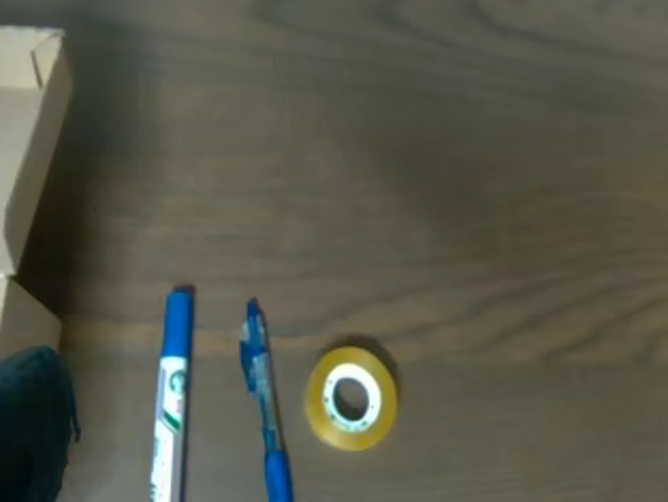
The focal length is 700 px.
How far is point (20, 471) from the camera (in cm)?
8.4
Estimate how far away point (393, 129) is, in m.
0.51
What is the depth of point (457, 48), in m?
0.55
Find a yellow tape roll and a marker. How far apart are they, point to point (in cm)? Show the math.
Yellow tape roll: at (351, 432), depth ≈ 39.8 cm
Marker: at (169, 409), depth ≈ 38.9 cm
Gap across the image ≈ 10.3 cm
Depth gap = 39.8 - 38.9 = 0.9 cm
Distance = √(gap across the image² + depth gap²) = √(10.3² + 0.9²) = 10.3 cm
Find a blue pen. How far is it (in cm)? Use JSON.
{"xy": [255, 355], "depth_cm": 41.9}
